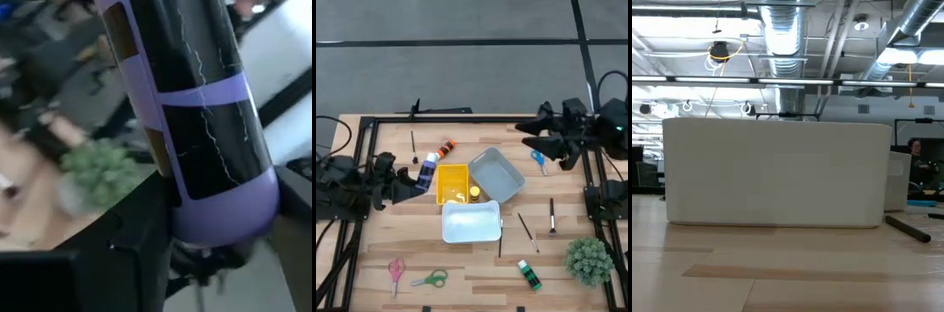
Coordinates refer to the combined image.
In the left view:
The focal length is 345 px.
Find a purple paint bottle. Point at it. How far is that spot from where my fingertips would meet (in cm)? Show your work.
Where the fingertips would meet: at (225, 184), depth ≈ 11.0 cm
Purple paint bottle: at (186, 89), depth ≈ 8.5 cm
Forward = object depth - fingertip depth = 8.5 - 11.0 = -2.5 cm
Right of the fingertips ≈ -1.2 cm
Down from the fingertips ≈ -2.8 cm
Straight-line distance = √(forward² + right² + down²) = √((-2.5)² + (-1.2)² + (-2.8)²) = 3.9 cm
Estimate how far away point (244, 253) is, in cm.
84.6
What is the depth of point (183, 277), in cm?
85.1
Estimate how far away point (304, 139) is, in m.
4.796
